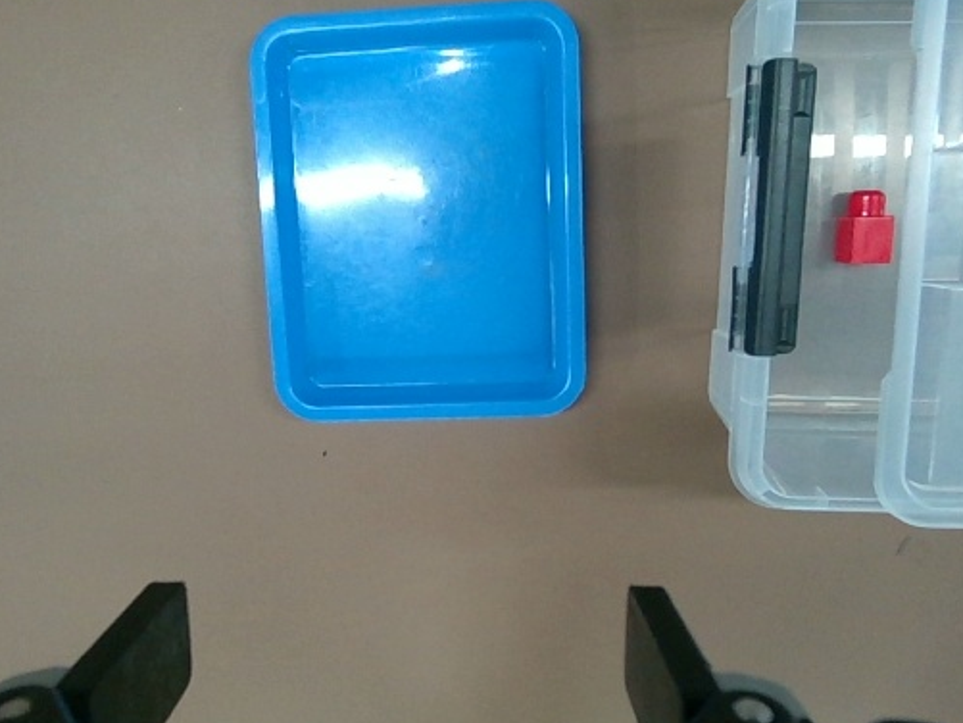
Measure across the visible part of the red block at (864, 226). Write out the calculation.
Physical span ≈ 5.8 cm
Endpoints: (864, 191), (864, 264)
Span in pixels = 264 - 191 = 73 px
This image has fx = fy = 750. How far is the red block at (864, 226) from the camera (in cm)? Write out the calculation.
Depth = focal length * physical span / span in pixels = 750 * 5.8 / 73 = 59.6 cm
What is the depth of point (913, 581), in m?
0.651
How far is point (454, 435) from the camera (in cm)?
65.8
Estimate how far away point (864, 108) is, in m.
0.591
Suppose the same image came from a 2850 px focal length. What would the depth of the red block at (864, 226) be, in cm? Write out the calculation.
Depth = focal length * physical span / span in pixels = 2850 * 5.8 / 73 = 226.4 cm
